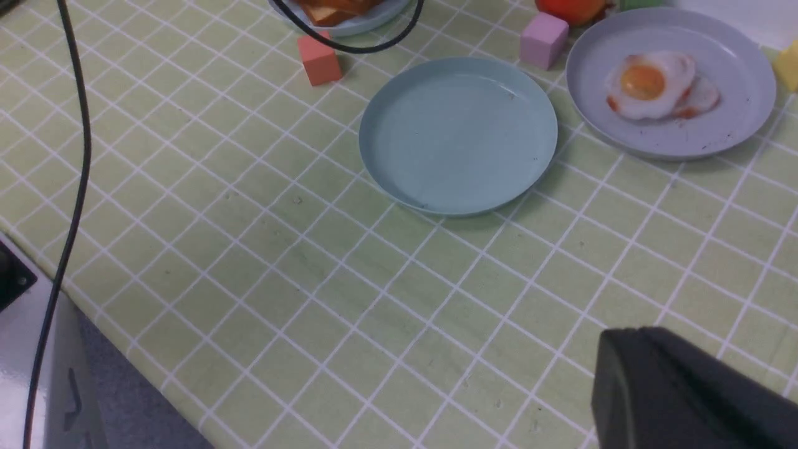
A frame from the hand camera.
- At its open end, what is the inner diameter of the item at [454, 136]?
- Approximately 6.7 inches
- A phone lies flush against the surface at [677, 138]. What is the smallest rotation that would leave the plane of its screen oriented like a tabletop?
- Approximately 1°
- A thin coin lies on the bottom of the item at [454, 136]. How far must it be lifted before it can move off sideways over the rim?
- Approximately 0.5 inches
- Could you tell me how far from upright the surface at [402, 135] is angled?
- Approximately 89°
